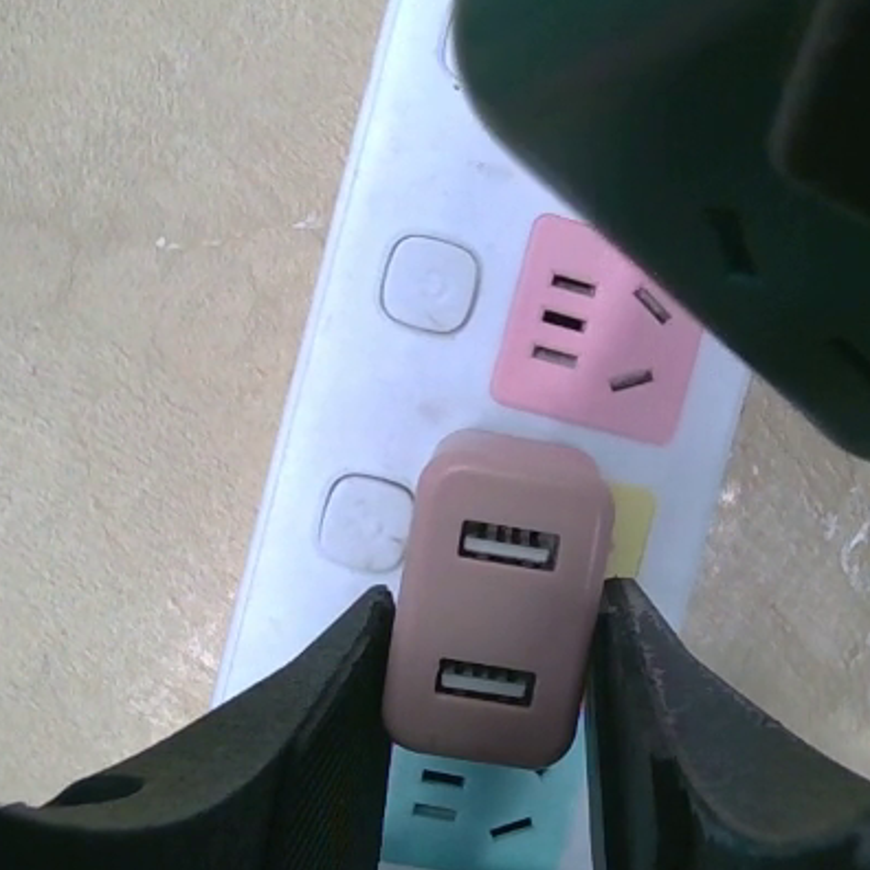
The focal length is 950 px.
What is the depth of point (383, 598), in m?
0.14
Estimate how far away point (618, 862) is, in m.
0.12
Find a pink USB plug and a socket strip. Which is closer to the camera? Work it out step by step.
Pink USB plug: at (512, 502), depth ≈ 12.2 cm
Socket strip: at (442, 205), depth ≈ 15.1 cm
Compare the depths: 12.2 < 15.1
Closer to the camera: pink USB plug
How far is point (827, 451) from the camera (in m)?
0.20
